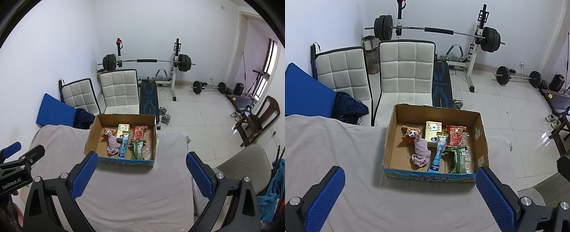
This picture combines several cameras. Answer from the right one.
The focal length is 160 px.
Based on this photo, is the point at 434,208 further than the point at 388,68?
No

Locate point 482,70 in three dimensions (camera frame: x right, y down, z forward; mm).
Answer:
(851, -688, 2264)

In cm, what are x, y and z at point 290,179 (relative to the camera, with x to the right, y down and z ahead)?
(-49.7, 23.6, 38.9)

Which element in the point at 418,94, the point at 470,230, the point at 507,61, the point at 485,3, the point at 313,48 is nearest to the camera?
the point at 470,230

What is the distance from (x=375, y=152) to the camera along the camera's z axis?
0.539 metres

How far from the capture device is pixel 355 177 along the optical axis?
46.7 cm

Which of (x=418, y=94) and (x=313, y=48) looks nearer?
(x=313, y=48)

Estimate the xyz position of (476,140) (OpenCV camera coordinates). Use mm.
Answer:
(189, 90, 578)

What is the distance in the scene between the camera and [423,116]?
0.604 metres

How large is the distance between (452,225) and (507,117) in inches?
62.41

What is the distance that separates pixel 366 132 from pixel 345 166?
0.529 ft

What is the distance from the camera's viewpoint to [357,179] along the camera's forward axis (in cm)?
46.3

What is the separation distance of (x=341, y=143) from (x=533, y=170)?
1.687 m

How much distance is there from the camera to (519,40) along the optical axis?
1821mm

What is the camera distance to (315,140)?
51.6cm

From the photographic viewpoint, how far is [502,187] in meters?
0.084

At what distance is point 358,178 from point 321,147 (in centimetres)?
20.5

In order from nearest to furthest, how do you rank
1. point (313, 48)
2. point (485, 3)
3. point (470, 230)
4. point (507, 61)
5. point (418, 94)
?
point (470, 230) < point (313, 48) < point (418, 94) < point (485, 3) < point (507, 61)

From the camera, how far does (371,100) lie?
3.619ft

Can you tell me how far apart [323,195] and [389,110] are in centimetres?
101.2

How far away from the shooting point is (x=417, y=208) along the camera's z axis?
0.434 m

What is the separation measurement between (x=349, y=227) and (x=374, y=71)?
1833 mm

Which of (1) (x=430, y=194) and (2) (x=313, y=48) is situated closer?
(1) (x=430, y=194)
